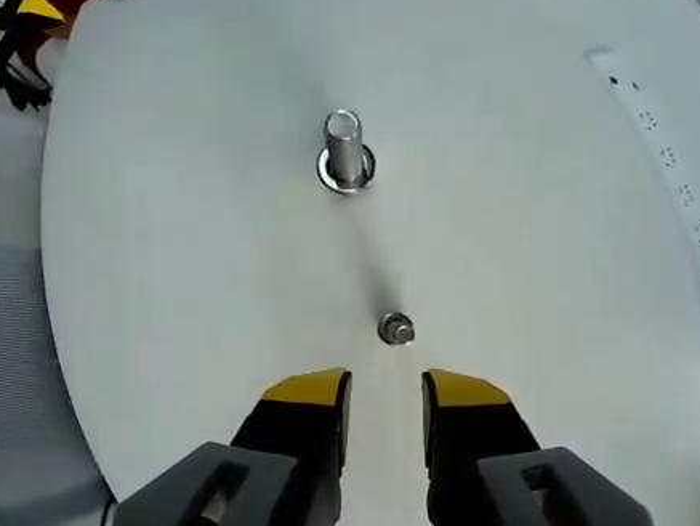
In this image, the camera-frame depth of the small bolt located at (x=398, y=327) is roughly 20 centimeters.
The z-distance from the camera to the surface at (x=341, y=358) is 20 centimeters.
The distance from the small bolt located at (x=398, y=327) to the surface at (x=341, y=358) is 4 centimeters.
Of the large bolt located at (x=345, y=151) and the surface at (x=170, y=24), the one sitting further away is the surface at (x=170, y=24).
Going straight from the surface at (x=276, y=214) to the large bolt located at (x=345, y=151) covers 8 centimeters.
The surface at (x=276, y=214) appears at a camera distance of 22 centimeters.
